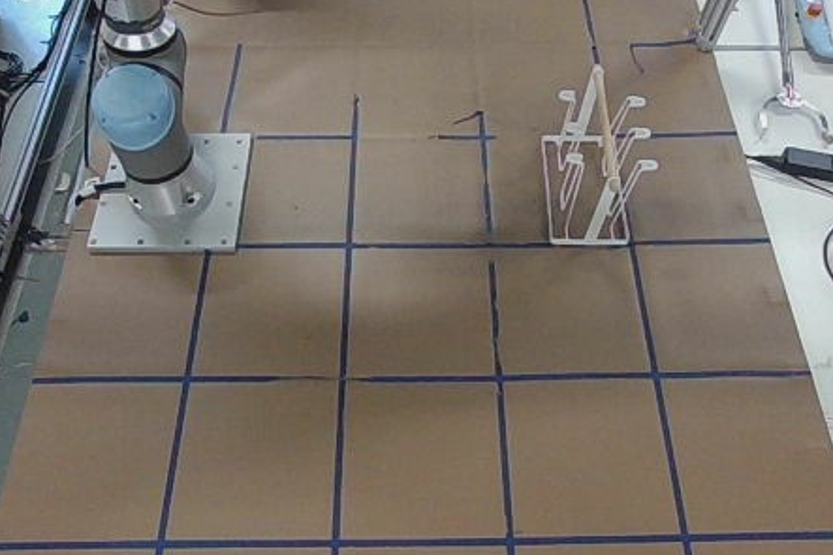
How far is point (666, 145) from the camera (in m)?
1.277
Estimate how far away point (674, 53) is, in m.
1.397
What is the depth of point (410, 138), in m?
1.296
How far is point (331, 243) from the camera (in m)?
1.181
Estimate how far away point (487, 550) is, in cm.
93.8
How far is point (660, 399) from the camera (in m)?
1.037
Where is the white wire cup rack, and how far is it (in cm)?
(587, 189), 122.3 cm
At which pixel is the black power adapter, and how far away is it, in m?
(820, 164), 1.332 m
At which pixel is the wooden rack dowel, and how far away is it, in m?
(612, 183), 1.031 m
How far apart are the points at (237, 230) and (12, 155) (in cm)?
135.3
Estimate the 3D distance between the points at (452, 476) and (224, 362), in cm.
39.2
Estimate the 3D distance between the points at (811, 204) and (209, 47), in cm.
121.5
